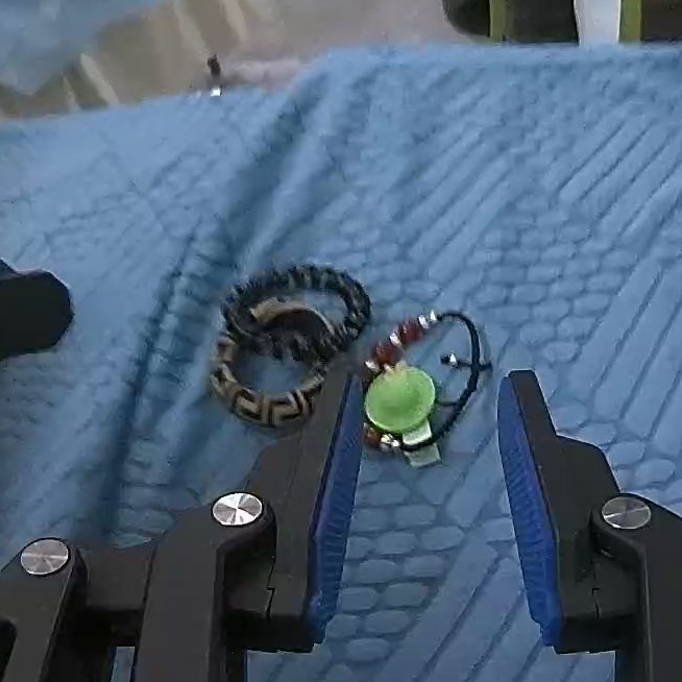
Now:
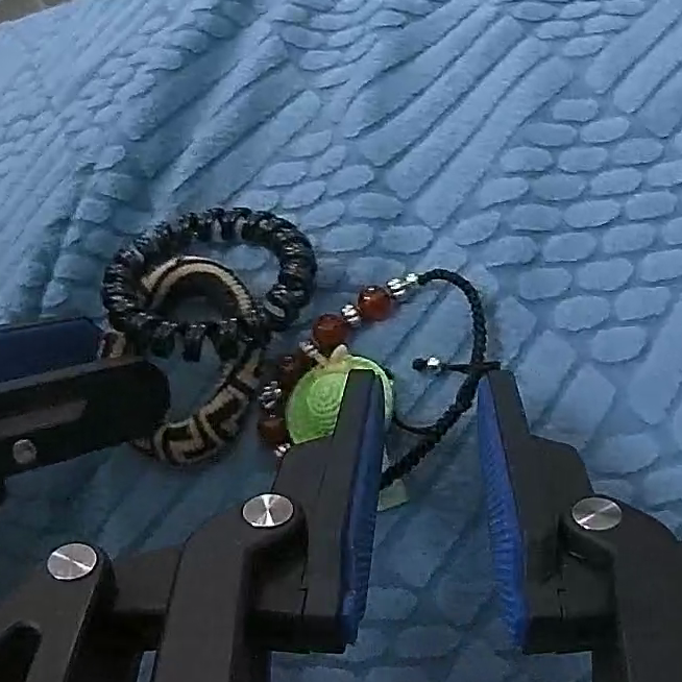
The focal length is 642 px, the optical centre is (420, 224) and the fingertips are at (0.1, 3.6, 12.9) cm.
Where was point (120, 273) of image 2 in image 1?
[231, 306]
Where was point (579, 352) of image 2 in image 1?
[535, 356]
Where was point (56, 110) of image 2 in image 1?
[142, 192]
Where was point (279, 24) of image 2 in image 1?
[325, 141]
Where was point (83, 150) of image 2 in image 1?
[176, 224]
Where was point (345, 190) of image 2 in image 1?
[381, 261]
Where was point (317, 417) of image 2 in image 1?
[392, 405]
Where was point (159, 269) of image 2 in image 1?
[262, 305]
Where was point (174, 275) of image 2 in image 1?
[277, 309]
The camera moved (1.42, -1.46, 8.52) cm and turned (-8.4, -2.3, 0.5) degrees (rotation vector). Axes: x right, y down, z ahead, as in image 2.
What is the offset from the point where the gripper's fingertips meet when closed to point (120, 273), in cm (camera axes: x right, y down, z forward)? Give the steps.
Match in image 1: (231, 306)
Lens distortion: too large to triangulate
Estimated depth ≈ 14.8 cm
Right of the camera ≈ -7.5 cm
Down from the camera ≈ 1.2 cm
Offset = (right, down, depth) − fingertips = (-7.5, 1.2, 14.8) − (0.1, 3.6, 12.9) = (-7.6, -2.4, 1.9) cm
Between the fingers? no
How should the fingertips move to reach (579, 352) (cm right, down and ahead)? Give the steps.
Match in image 1: (535, 356)
Lens distortion: small
With the camera's turn undone = (535, 356) rotated by (8.4, 2.3, -0.5) degrees = (560, 260)
Parallax in y = 260 − 352 = -92 px
Pixels from centre = 260 − 224 = 36 px
Depth = (focal length × move down − pixels from centre × move ahead) / parallax = (642 × (-1.46) − 36 × 8.52) / (-92) = (-937.32 − 306.72) / (-92) = -1244.04 / (-92) = 13.5 cm
Right of the camera ≈ 3.5 cm
Down from the camera ≈ 2.8 cm
Offset = (right, down, depth) − fingertips = (3.5, 2.8, 13.5) − (0.1, 3.6, 12.9) = (3.4, -0.8, 0.6) cm
Between the fingers? maybe
